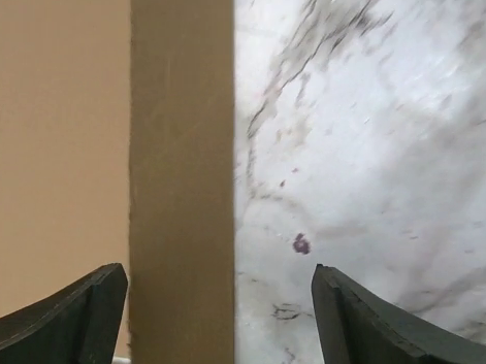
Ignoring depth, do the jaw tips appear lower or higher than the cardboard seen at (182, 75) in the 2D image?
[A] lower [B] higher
A
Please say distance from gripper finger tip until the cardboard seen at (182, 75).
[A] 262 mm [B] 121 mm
B
